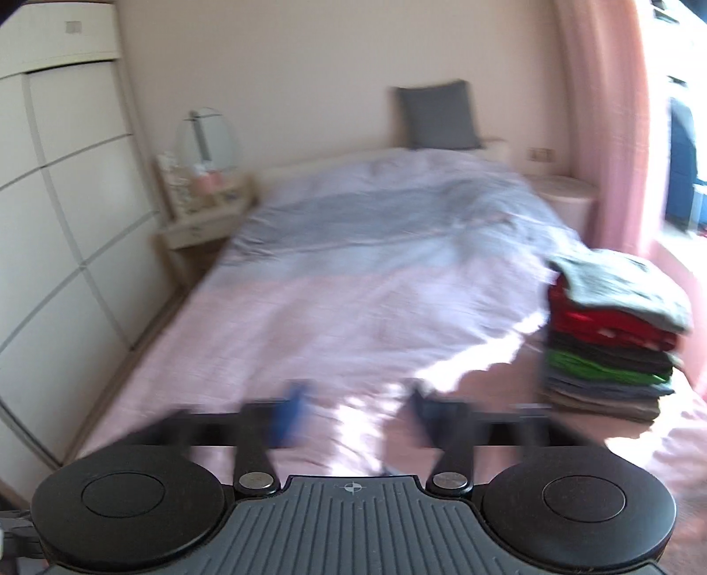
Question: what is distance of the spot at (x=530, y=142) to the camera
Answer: roughly 1607 mm

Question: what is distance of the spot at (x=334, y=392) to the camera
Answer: roughly 695 mm

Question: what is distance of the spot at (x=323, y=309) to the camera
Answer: roughly 953 mm

